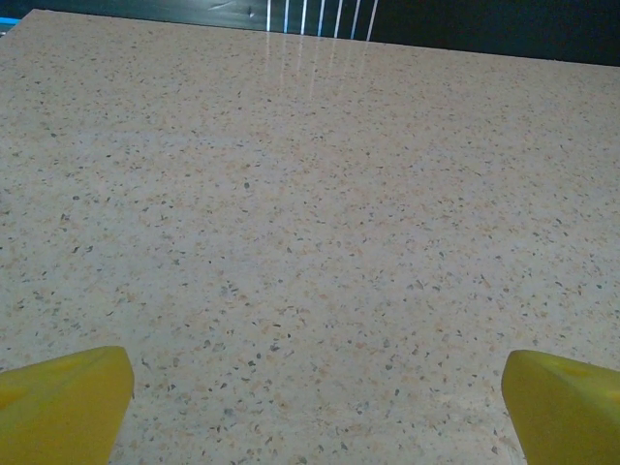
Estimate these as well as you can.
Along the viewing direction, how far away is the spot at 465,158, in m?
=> 0.291
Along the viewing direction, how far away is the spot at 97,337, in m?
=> 0.165
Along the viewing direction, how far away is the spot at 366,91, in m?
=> 0.340
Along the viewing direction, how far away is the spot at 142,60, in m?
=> 0.330
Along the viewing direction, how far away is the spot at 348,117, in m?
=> 0.308
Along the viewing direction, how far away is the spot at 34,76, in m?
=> 0.295
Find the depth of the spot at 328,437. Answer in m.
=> 0.150
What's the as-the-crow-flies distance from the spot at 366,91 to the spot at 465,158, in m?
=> 0.110
